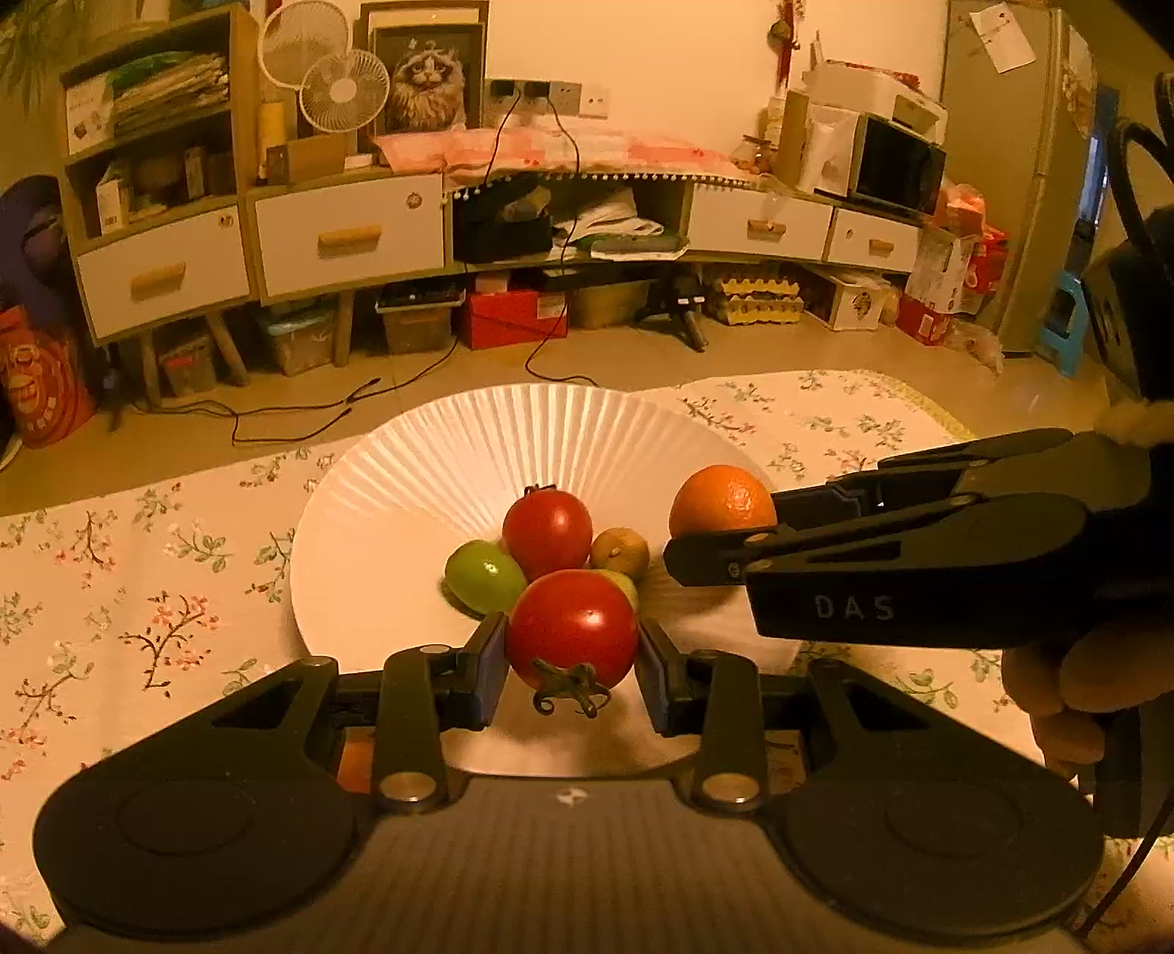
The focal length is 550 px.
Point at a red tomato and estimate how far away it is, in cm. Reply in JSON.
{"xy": [572, 617], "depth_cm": 13.2}
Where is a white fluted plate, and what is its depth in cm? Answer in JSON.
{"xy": [430, 481], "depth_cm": 25.6}
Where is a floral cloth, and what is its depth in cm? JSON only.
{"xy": [144, 604], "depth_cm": 20.4}
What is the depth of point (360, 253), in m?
0.908
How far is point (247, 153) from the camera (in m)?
0.728
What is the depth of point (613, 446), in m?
0.281
